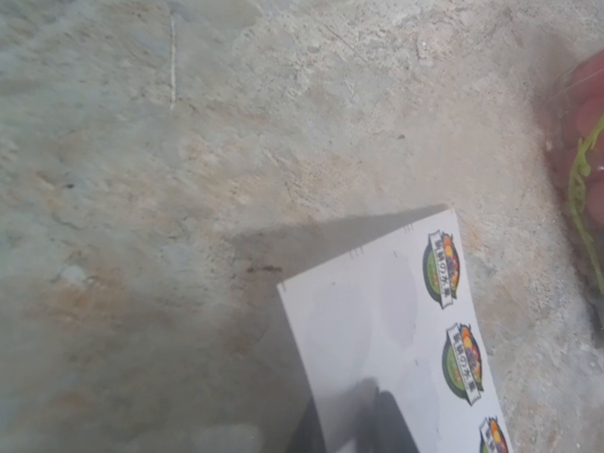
the thin sticker sheet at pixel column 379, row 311 offset from gripper (L/R) (cm; count right as positive): +0.6
the thin sticker sheet ahead of fingertips along the approach axis (cm): 1.2
